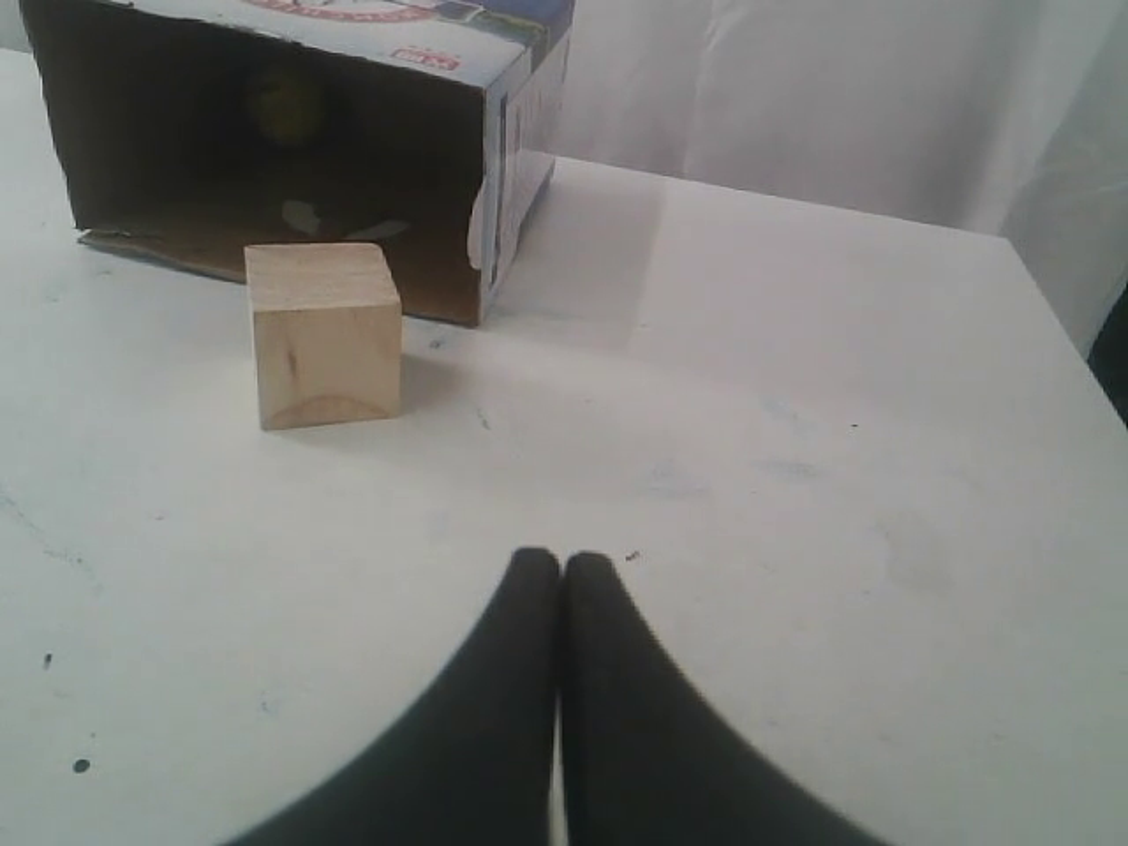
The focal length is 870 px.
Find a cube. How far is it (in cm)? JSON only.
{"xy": [321, 333], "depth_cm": 36.5}
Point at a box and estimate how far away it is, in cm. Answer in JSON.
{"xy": [520, 143], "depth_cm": 49.7}
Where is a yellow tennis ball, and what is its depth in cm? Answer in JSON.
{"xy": [286, 106], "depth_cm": 61.0}
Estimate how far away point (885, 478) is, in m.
0.415
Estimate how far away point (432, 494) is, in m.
0.364
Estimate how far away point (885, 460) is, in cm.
42.5
